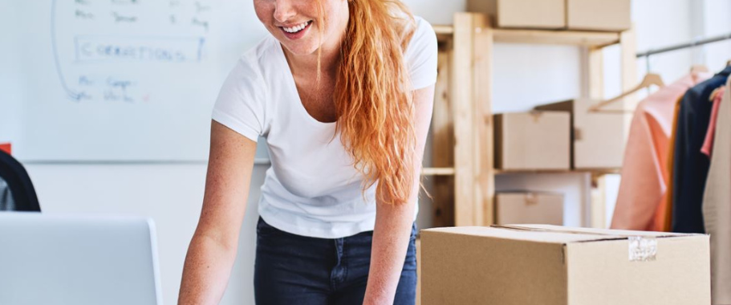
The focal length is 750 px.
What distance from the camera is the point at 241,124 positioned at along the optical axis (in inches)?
49.1

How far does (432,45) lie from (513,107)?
5.44 ft

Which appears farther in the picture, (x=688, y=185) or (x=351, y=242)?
(x=688, y=185)

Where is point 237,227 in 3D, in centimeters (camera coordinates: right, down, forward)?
(-21, 12, 122)

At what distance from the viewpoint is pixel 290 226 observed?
1462 millimetres

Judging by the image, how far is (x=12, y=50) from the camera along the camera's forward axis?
8.45 feet

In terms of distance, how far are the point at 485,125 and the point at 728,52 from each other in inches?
44.0

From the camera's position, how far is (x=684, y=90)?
2.24 meters

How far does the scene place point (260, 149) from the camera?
2646 mm

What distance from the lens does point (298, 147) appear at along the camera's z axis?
1.35m

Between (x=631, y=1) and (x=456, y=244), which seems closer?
(x=456, y=244)

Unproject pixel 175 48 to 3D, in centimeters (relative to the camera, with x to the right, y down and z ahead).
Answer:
(-66, -36, 263)

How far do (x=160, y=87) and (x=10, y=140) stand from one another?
526mm

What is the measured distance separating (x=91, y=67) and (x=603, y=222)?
77.0 inches

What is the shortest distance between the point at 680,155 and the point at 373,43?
1135 millimetres

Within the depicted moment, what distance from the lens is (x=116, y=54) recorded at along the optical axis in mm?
2599

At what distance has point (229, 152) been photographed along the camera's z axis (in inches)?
48.8

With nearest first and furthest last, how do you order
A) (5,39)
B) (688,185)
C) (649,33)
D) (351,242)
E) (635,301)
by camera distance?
(635,301)
(351,242)
(688,185)
(5,39)
(649,33)

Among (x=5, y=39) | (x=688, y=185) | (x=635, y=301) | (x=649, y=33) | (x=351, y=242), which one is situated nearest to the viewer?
(x=635, y=301)

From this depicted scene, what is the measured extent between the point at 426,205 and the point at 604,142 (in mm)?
685

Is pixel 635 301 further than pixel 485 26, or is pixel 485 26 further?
pixel 485 26

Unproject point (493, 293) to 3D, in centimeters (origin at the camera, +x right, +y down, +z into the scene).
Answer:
(15, 17, 89)

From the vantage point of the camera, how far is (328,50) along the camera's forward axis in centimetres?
132
